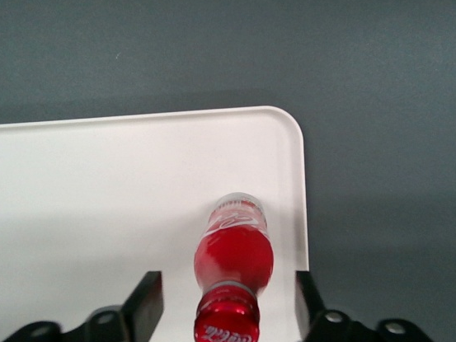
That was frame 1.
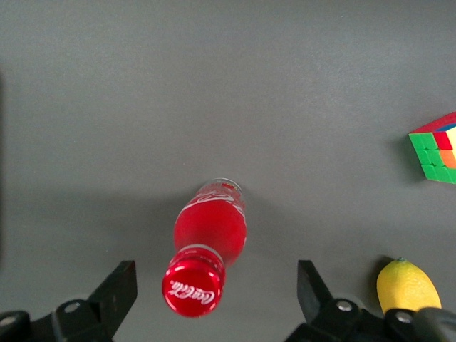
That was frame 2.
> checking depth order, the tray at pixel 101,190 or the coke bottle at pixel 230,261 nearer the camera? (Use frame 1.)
coke bottle
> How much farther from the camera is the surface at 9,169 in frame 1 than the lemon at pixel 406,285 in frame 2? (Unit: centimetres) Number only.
5
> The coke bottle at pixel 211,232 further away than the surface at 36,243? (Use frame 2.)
No
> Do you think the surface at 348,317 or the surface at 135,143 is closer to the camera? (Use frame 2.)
surface at 348,317
